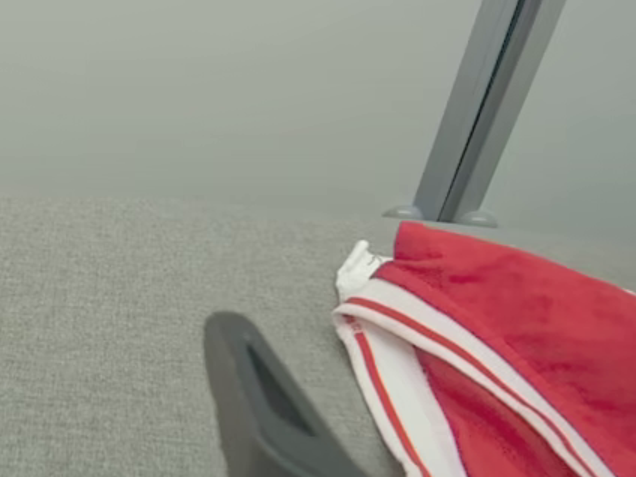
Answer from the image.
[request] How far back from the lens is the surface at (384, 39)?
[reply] It's 26.3 in away.
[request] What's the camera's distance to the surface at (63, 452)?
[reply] About 8.2 in.
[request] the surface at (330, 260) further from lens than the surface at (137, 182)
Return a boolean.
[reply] false
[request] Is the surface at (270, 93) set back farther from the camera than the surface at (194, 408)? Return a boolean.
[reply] true
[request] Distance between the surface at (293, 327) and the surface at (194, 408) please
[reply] Looks like 2.7 in.
